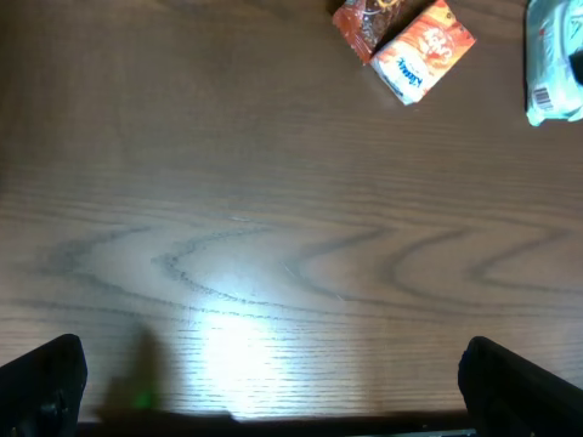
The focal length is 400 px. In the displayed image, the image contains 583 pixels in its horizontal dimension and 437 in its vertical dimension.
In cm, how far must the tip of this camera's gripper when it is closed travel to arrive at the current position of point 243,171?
27.1

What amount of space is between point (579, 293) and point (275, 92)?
39.8 centimetres

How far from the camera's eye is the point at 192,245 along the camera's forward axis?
35.5cm

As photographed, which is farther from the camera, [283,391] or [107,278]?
[283,391]

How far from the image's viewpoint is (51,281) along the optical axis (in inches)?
13.20

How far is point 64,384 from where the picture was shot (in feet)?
0.278

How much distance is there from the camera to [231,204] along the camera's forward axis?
35.5cm

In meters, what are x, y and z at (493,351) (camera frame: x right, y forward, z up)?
(0.043, 0.085, -0.028)

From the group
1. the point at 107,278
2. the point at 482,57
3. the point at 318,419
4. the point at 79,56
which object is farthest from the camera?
the point at 318,419

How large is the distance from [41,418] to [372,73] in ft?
1.156

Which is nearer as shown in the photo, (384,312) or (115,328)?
(115,328)

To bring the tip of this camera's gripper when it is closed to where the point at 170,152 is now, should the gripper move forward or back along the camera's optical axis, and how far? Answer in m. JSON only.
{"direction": "forward", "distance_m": 0.242}

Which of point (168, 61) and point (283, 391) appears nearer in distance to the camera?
point (168, 61)

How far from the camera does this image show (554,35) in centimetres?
36.3

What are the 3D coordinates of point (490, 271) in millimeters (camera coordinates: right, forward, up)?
(207, 422, -55)

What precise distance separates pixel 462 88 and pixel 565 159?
139 mm

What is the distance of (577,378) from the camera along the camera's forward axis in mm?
469

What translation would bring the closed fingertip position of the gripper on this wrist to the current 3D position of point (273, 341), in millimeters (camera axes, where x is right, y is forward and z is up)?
(-12, 292, -87)

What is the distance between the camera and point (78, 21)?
30.5cm

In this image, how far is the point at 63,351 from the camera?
85 millimetres

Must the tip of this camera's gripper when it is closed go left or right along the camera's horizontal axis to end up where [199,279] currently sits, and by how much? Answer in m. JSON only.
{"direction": "left", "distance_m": 0.079}

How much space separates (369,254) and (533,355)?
235mm

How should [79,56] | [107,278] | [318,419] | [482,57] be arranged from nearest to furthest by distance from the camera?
[79,56] → [107,278] → [482,57] → [318,419]

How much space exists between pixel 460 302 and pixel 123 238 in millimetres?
343

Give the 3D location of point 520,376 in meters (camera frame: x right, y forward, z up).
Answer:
(0.043, 0.075, -0.030)

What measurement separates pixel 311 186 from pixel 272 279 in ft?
0.314

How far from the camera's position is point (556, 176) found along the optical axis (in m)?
0.417
